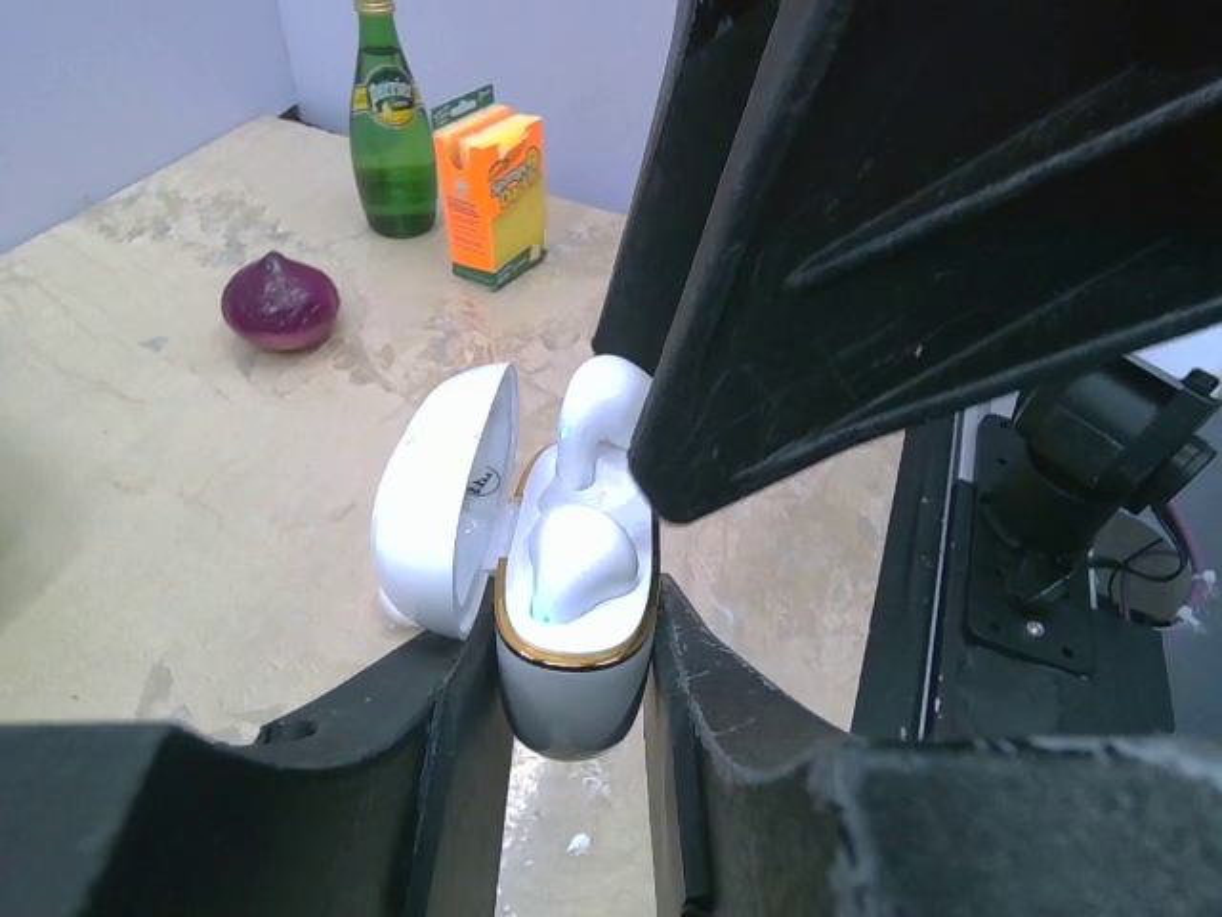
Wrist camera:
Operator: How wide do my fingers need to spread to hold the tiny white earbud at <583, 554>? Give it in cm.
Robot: 1.4 cm.
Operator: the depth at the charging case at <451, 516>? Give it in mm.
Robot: 91 mm.
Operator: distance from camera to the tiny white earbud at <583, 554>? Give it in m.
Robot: 0.098 m.
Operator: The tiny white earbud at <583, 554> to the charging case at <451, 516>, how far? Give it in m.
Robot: 0.018 m.
